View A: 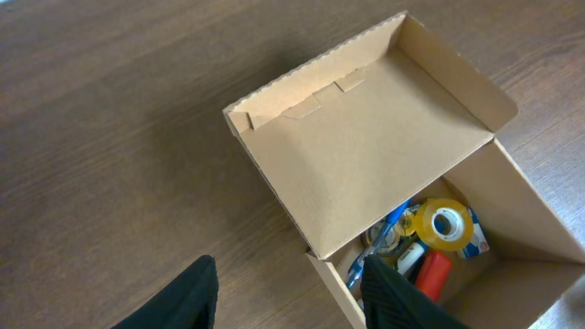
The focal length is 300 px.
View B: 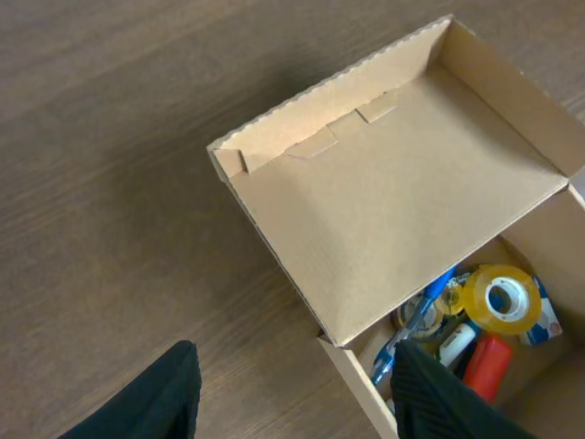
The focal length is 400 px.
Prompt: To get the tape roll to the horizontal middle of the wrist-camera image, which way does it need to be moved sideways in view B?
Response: Left.

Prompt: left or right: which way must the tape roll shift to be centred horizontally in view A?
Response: Left.

